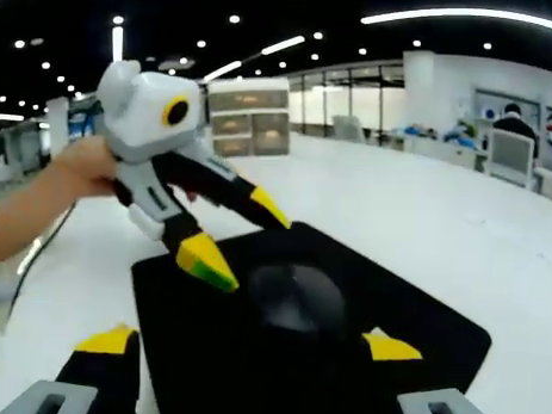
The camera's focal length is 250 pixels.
(1) Compute the depth of the spot at pixel column 316, row 308 in camera coordinates. (Unit: m) A rough figure will do. Reply in plain English.
Solution: It's about 0.13 m away.
(2) Please tell me the depth of the spot at pixel column 285, row 204 as seen from the camera. (Unit: m) A rough figure will do. Reply in plain English.
Solution: Estimated at 0.37 m.
(3) i need the depth for the spot at pixel column 101, row 173
(Unit: m) A rough figure will do. Reply in plain English.
Solution: It's 0.19 m away.
(4) i need the depth for the spot at pixel column 271, row 257
(Unit: m) A rough figure will do. Reply in plain English.
Solution: 0.23 m.
(5) Work out whether the spot at pixel column 279, row 271 or the spot at pixel column 259, row 311 is the more distant one. Reply in plain English.
Solution: The spot at pixel column 279, row 271, it's more distant.
(6) I'm wondering how far the spot at pixel column 271, row 257 is from the spot at pixel column 279, row 271. (Unit: m) A rough figure will do. Reply in plain English.
Solution: Close to 0.07 m.
(7) How far is the spot at pixel column 130, row 90 from the spot at pixel column 285, row 204? (Unit: m) A rough figure will do. Reply in plain English.
Solution: I'd say 0.27 m.
(8) Please verify whether the lens is less than 0.09 m from the spot at pixel column 130, row 90. (yes/no)
Solution: No.
